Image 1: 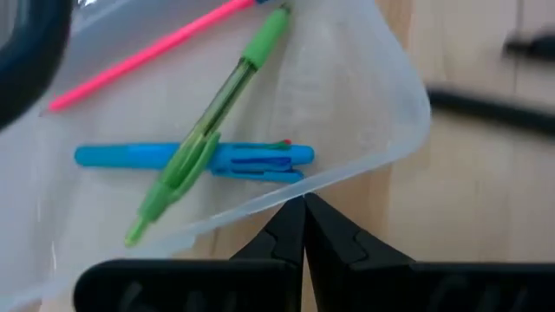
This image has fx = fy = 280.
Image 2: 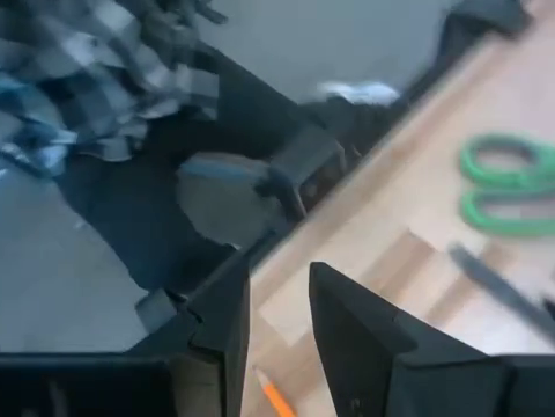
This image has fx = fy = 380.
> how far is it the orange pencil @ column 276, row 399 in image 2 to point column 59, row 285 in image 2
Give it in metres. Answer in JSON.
{"estimate_m": 0.912}
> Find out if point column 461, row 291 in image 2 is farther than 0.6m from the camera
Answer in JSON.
{"estimate": false}
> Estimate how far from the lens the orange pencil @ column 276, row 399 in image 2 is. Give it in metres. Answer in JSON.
{"estimate_m": 0.223}
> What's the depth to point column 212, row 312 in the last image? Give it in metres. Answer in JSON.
{"estimate_m": 0.072}
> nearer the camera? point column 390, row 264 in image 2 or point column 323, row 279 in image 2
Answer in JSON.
{"estimate": "point column 323, row 279 in image 2"}
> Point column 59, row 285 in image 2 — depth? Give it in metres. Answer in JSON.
{"estimate_m": 0.929}
